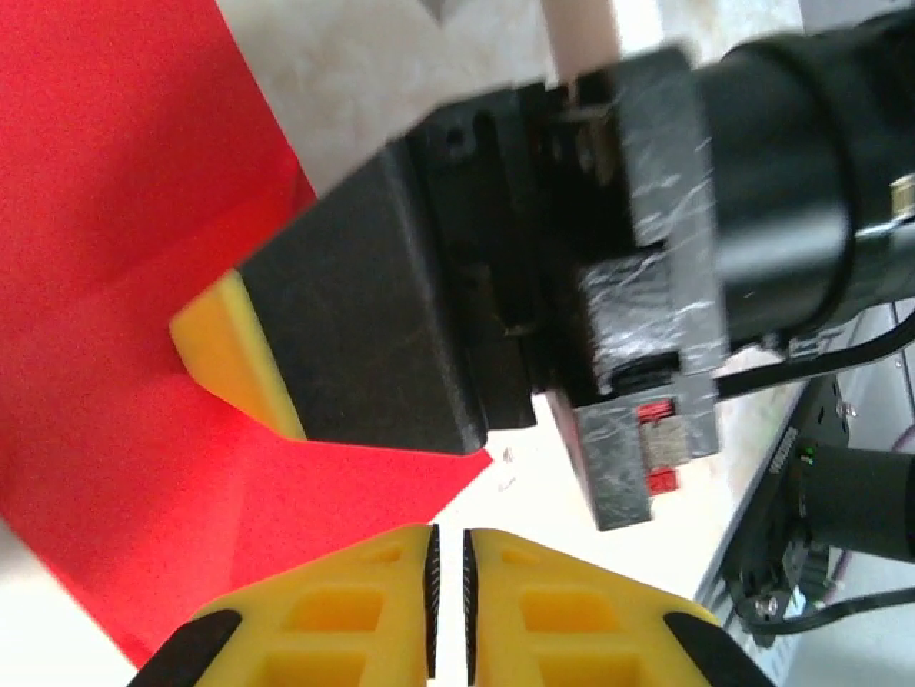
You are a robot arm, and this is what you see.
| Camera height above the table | 142 millimetres |
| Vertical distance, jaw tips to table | 69 millimetres |
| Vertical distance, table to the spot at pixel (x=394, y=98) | 0 millimetres |
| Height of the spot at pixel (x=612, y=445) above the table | 92 millimetres |
